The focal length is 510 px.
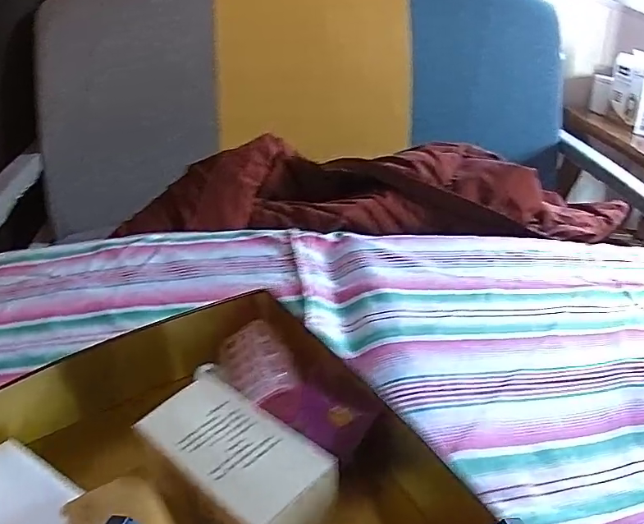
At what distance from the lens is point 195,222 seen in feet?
1.986

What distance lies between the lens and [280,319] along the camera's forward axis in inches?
12.91

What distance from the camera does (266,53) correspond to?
3.083 feet

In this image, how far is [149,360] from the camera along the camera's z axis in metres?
0.318

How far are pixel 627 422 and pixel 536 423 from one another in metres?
0.083

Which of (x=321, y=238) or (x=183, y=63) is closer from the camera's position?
(x=321, y=238)

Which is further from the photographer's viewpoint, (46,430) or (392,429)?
(46,430)

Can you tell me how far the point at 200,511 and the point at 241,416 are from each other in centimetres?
5.2

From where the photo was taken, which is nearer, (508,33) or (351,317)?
(351,317)

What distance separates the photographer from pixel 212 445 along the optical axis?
226mm

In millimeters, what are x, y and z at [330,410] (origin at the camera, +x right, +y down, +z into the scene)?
(5, 80, 265)

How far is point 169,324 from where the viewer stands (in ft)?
1.039

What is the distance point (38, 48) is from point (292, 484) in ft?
3.441

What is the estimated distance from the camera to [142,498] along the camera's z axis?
0.660ft

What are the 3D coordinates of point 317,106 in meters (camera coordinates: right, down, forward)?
(-0.009, -0.315, 0.983)

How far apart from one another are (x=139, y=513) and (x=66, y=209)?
0.942 meters

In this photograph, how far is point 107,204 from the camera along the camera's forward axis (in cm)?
99.1

